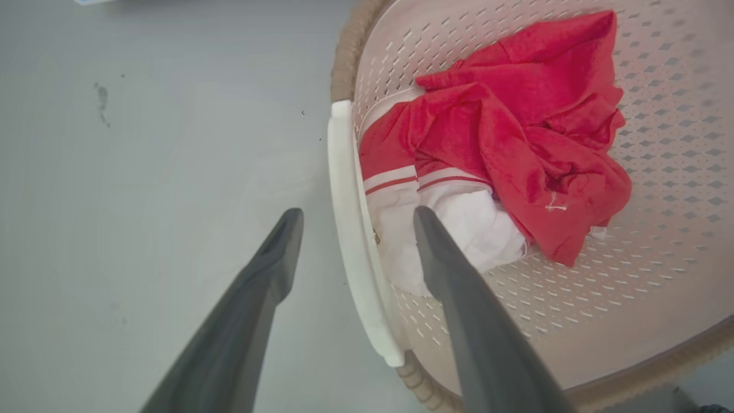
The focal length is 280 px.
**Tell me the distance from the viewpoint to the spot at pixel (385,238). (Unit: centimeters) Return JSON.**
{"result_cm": 24.3}

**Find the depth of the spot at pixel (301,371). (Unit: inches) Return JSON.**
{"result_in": 12.1}

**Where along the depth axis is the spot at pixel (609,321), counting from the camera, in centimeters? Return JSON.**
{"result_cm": 20.4}

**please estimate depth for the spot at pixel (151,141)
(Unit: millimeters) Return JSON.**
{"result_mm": 284}

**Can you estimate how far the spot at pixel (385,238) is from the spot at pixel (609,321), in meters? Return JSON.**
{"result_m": 0.181}

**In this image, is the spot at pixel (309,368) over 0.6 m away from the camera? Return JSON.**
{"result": false}

